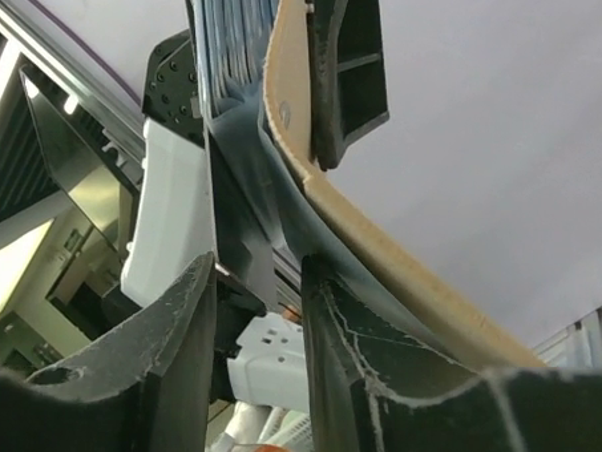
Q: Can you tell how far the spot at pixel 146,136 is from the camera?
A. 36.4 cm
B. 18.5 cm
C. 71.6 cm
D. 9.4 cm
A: A.
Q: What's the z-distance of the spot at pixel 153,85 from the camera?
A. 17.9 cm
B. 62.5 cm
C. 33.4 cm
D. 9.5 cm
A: C.
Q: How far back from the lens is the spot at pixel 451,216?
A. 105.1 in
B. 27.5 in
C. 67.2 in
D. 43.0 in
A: B.
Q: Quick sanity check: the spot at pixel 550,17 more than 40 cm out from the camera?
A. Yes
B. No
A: A.
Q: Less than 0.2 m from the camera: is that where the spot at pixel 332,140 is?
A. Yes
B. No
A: A.
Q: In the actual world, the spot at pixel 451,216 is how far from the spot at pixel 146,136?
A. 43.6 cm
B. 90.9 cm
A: A.
